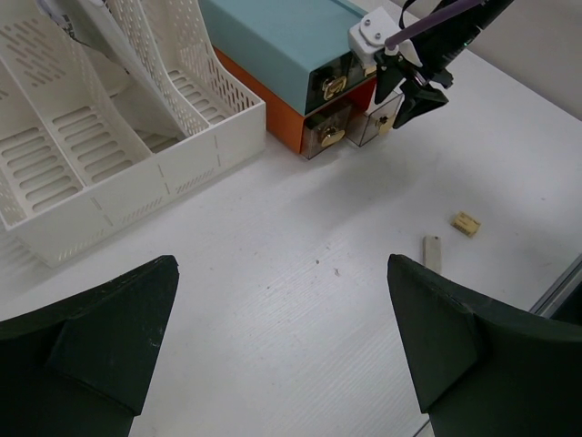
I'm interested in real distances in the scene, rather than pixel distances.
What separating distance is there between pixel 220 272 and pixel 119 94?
31.0 centimetres

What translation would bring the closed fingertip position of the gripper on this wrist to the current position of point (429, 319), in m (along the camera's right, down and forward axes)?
(0.046, 0.012, -0.045)

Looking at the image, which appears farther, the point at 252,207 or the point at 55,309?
the point at 252,207

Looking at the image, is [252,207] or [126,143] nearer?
[252,207]

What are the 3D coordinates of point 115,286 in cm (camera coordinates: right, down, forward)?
(-5.3, 1.9, 10.6)

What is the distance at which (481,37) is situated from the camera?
0.704 m

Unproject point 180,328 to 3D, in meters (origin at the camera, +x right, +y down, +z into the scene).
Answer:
(-0.126, 0.116, 0.396)

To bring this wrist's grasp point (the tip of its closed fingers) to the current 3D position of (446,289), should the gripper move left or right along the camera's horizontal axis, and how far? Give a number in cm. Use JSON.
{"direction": "right", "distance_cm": 4.9}

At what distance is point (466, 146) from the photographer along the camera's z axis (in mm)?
579

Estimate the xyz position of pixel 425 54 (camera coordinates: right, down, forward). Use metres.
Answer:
(0.145, -0.187, 0.390)

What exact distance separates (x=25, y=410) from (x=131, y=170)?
0.368 m

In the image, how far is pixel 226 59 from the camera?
0.537 m

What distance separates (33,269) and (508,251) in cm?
60.4

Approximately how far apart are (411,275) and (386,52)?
317 millimetres

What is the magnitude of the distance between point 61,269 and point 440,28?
1.671 feet

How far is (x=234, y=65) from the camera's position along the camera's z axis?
1.738 ft

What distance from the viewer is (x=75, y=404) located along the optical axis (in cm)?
8.2

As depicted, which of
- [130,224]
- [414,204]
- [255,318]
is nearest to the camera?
[255,318]

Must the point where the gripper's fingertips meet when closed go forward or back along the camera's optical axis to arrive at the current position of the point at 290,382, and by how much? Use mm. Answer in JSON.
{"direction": "forward", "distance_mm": 224}

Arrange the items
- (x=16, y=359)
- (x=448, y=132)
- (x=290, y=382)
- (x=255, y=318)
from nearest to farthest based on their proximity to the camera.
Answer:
1. (x=16, y=359)
2. (x=290, y=382)
3. (x=255, y=318)
4. (x=448, y=132)

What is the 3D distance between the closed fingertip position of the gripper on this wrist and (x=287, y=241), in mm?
314

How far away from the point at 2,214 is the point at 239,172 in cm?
27.8

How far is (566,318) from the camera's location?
430 mm

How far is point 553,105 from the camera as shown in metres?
0.654

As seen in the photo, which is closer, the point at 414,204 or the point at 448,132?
the point at 414,204

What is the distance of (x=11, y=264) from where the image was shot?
1.378 feet

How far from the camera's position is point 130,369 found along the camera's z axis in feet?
0.358
